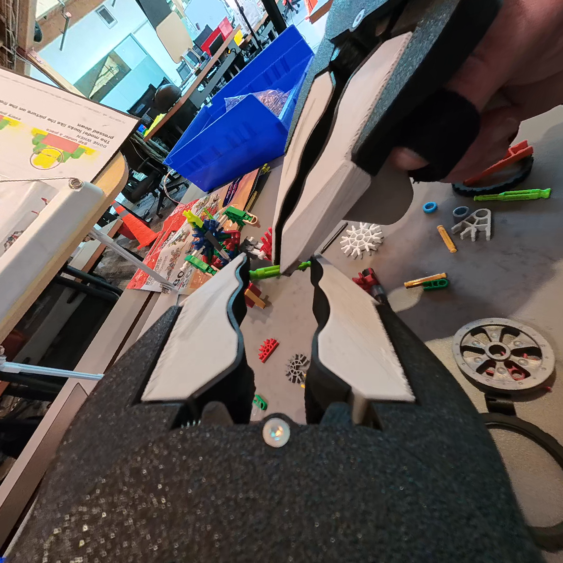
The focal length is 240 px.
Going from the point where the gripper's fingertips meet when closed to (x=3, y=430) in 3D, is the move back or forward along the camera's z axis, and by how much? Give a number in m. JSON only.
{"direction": "forward", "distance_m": 1.176}

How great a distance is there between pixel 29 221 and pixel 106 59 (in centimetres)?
724.0

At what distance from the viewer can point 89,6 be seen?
467.3 cm

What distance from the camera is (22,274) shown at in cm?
19.8

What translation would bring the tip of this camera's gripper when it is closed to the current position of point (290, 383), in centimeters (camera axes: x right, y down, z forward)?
(0.7, 9.8, 3.9)

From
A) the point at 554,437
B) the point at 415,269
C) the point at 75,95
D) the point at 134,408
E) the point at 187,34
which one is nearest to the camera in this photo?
the point at 134,408

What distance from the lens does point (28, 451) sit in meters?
0.424

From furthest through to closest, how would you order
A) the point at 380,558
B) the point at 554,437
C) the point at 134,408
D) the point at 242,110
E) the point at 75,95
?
the point at 242,110, the point at 75,95, the point at 554,437, the point at 134,408, the point at 380,558

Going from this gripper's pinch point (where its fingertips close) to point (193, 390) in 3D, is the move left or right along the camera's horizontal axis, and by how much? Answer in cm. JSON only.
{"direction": "left", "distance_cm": 2.4}

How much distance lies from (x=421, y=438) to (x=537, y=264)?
149 millimetres

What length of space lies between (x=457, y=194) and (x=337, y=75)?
13.5 centimetres

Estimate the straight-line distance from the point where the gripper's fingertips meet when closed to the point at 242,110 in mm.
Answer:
319

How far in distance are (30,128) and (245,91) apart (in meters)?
0.413

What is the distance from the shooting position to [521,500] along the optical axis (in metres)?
0.100

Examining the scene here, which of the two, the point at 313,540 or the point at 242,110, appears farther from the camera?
the point at 242,110

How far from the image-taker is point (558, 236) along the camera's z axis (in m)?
0.137

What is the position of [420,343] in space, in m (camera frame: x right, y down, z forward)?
(0.046, 0.020, 0.078)

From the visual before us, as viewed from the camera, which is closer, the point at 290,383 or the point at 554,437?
the point at 554,437

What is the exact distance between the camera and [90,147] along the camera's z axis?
10.21 inches

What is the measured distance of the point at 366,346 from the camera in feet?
0.249

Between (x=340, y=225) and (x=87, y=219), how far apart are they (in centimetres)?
25.5

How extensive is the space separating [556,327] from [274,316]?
188mm

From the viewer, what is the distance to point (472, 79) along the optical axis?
8.4cm

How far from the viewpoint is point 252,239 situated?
0.957 ft

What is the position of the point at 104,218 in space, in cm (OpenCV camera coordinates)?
(-319.6, -114.3, 427.2)

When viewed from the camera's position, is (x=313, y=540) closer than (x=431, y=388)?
Yes

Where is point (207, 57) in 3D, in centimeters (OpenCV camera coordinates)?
(-62.1, -187.5, 197.3)
